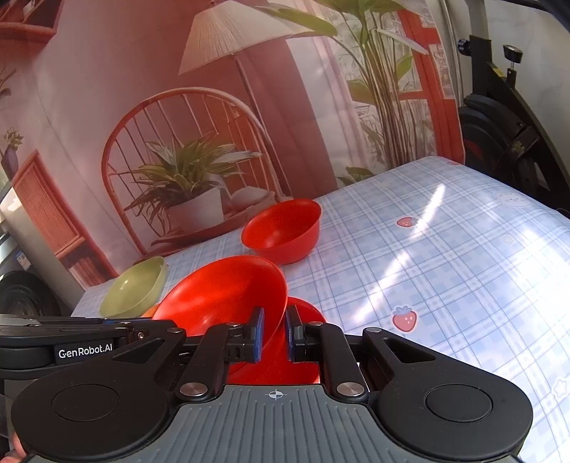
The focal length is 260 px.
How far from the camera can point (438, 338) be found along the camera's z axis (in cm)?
19.7

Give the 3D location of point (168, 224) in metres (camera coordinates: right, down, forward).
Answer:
(-0.259, -0.059, 0.632)

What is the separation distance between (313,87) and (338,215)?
0.29 m

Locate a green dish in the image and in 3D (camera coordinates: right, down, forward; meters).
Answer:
(134,289), at (-0.278, 0.081, 0.482)

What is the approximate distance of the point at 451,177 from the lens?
0.37m

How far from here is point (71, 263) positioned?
65.6 centimetres

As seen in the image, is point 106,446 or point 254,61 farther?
point 254,61

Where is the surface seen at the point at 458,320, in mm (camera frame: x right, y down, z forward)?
(174, 67, 198)

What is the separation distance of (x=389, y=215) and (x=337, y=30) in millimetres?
414

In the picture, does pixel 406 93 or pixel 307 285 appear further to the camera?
pixel 406 93

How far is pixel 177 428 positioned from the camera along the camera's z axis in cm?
4.3

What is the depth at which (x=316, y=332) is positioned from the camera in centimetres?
9.8

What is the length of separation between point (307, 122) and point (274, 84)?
11.1cm

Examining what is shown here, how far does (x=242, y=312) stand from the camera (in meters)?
0.20

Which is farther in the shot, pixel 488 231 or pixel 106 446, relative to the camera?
pixel 488 231

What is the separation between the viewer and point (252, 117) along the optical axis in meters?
0.51

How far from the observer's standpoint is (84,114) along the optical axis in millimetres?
446

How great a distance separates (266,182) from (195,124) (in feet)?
0.69

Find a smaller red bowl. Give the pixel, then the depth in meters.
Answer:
[281, 232], 0.411 meters
